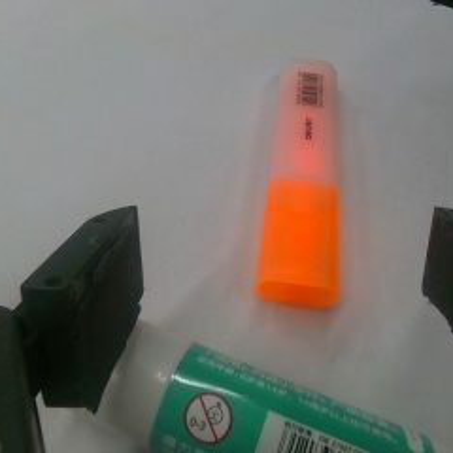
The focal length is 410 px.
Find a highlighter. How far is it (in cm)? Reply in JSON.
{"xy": [299, 255], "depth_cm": 12.0}
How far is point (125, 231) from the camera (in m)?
0.085
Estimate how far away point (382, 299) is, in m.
0.130
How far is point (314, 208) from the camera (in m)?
0.131
